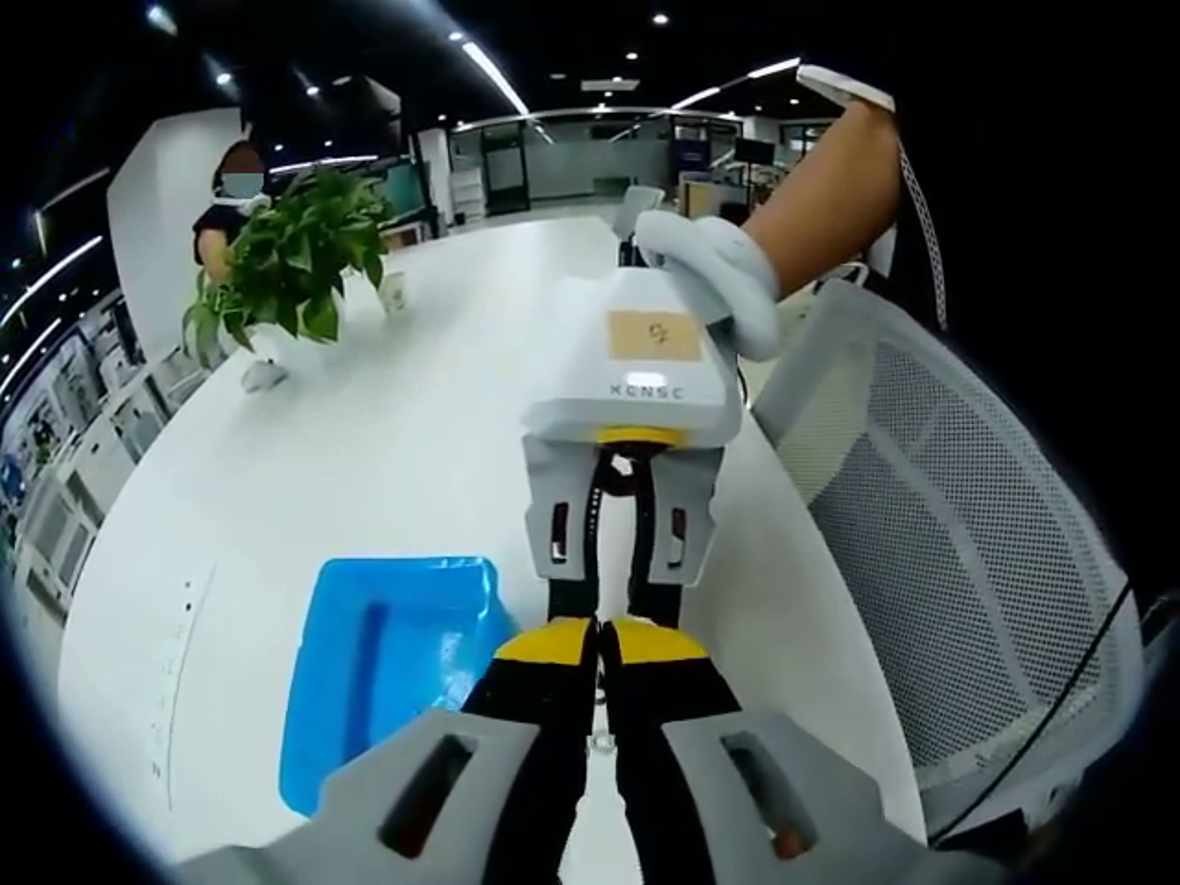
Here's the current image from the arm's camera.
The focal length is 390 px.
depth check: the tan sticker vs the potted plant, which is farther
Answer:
the potted plant
